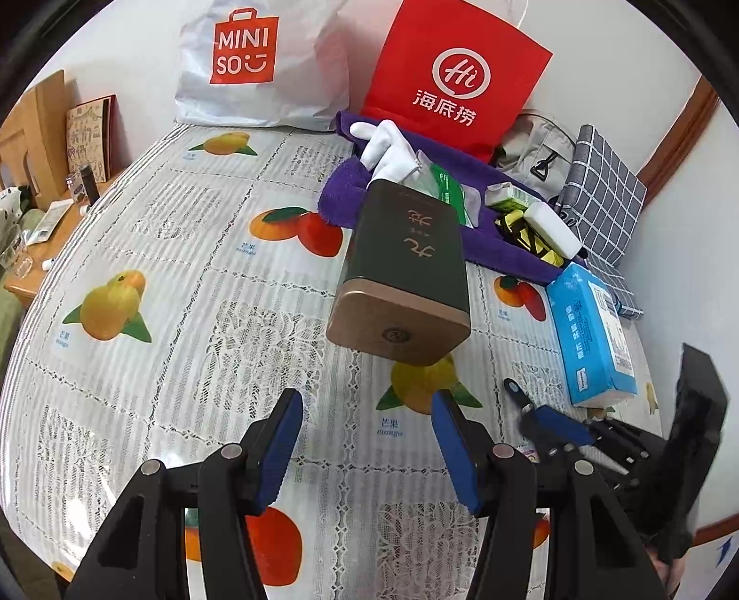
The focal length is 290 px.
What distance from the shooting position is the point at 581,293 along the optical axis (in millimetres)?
258

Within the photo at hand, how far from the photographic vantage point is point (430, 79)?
0.319 metres

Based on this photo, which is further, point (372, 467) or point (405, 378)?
point (405, 378)

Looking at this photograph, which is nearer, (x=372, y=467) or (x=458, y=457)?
(x=458, y=457)

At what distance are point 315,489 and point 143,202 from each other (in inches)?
11.48

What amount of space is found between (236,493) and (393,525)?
12.9 centimetres

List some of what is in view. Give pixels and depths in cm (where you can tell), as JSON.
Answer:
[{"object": "dark green box", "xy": [405, 268], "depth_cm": 16.8}, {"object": "white sponge", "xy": [551, 226], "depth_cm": 30.7}, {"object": "green packet", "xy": [447, 188], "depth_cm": 32.5}, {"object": "white glove", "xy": [386, 151]}, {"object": "white shopping bag", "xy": [259, 61]}, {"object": "wooden side table", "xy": [38, 259]}]

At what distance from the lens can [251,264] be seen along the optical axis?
210 mm

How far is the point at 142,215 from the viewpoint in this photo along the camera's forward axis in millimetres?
201

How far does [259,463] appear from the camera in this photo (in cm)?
6.8

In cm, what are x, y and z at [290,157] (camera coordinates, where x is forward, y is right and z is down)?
(30.8, -9.3, -17.2)

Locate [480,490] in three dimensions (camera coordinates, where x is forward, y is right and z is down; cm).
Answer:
(6.1, 3.0, 5.0)

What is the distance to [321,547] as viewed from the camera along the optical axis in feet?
0.387

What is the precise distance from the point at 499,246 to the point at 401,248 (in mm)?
154

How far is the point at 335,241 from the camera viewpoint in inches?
9.83

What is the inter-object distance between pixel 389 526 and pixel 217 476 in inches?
5.14

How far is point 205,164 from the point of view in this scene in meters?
0.261
